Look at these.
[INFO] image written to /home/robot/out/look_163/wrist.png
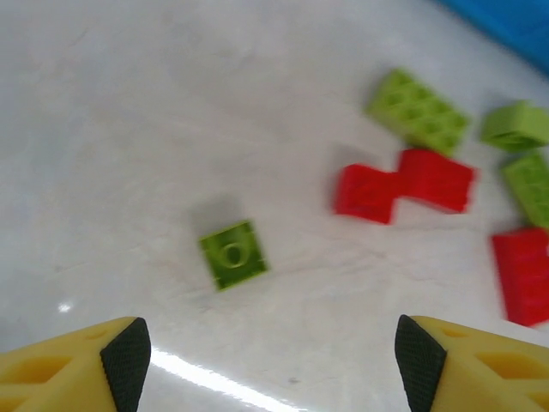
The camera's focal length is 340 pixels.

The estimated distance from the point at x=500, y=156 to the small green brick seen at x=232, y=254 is 21.1 cm.
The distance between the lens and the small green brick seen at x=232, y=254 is 18.6 cm.
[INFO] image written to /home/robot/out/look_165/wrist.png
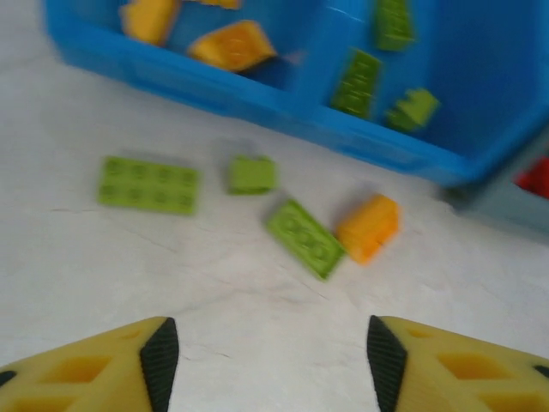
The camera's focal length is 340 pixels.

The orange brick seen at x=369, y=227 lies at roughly 25.2 cm from the camera.
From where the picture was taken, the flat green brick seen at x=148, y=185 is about 22.3 cm away.
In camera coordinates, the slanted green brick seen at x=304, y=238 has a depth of 26.0 cm.
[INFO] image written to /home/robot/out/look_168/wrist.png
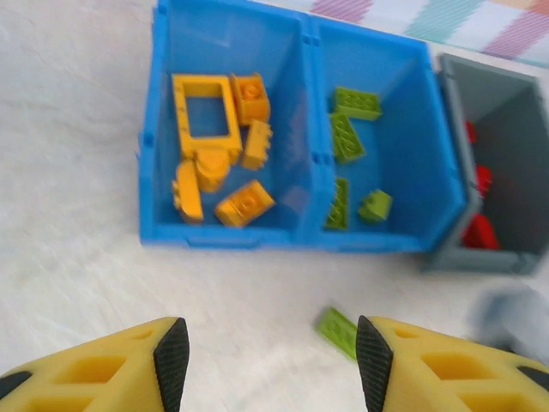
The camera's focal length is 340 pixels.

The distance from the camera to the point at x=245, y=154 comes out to 37.4 cm.
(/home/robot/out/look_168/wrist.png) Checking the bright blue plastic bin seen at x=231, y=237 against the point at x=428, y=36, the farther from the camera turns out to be the point at x=428, y=36.
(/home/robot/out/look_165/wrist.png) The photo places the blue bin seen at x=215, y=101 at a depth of 22.7 cm.
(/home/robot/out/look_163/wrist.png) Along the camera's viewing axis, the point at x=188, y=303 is 20.0 cm out.
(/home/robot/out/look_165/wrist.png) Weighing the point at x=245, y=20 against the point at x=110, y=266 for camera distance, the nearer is the point at x=110, y=266.
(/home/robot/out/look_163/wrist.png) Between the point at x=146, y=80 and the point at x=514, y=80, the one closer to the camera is the point at x=146, y=80.
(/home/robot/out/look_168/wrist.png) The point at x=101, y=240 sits 33.2 cm from the camera.
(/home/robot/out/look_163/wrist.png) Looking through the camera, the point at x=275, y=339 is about 20.9 cm away.
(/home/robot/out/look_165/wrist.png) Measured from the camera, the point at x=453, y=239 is 31.3 cm away.
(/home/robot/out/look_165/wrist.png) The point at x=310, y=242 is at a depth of 26.0 cm.
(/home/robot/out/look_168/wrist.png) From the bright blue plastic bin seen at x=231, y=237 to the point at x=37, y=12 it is 35.7 cm.
